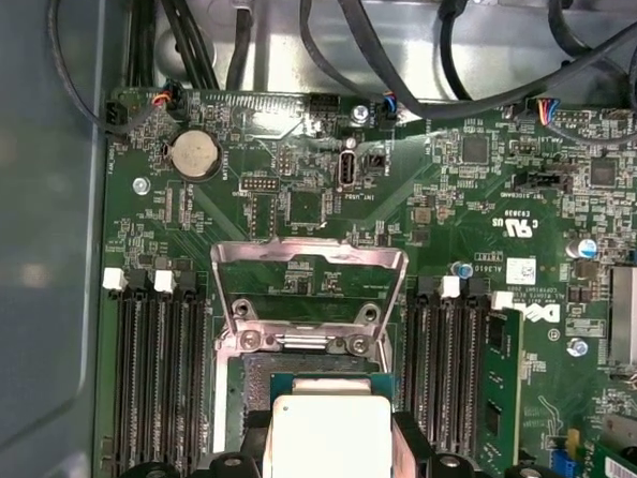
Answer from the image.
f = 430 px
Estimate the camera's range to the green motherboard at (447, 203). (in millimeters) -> about 190 millimeters
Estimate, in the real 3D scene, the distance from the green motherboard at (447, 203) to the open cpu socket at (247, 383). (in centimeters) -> about 12 centimeters
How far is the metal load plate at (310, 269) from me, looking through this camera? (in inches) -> about 7 inches
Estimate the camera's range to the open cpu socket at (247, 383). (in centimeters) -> about 18 centimeters
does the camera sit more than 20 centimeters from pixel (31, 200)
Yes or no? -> no
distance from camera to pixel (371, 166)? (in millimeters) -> about 187 millimeters
